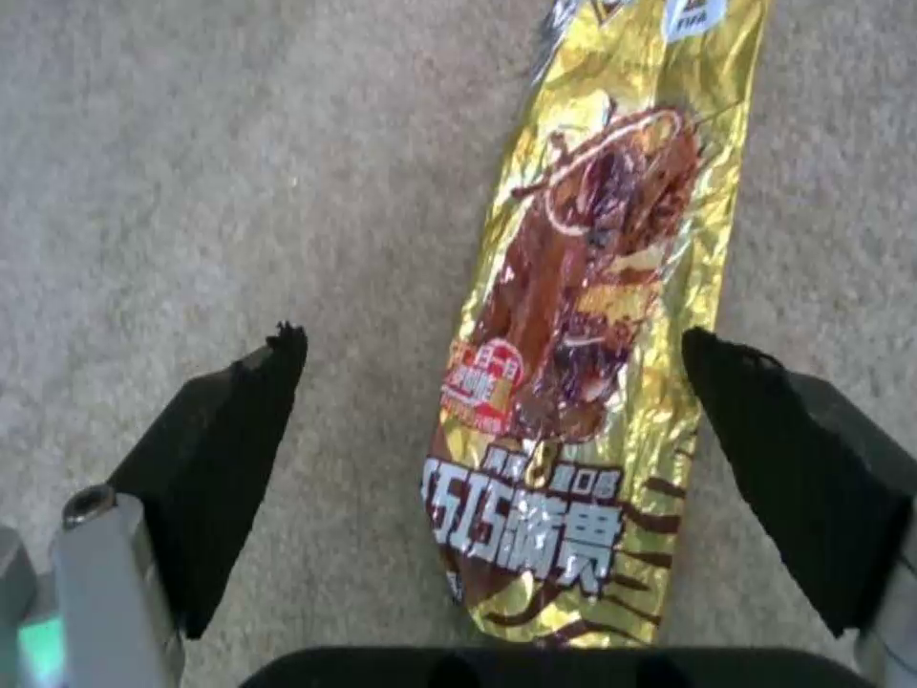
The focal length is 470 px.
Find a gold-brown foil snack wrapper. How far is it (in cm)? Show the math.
Position in the image: (559, 464)
Edges: (471, 289), (687, 329)
Size in pixels = sqrt((687 - 471)**2 + (329 - 289)**2) = 220 px
Physical size ~ 6.3 cm
Depth = focal length * physical size / size in pixels = 470 * 6.3 / 220 = 13.5 cm
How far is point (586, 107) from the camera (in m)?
0.153
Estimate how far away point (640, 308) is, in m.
0.133
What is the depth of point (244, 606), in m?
0.143
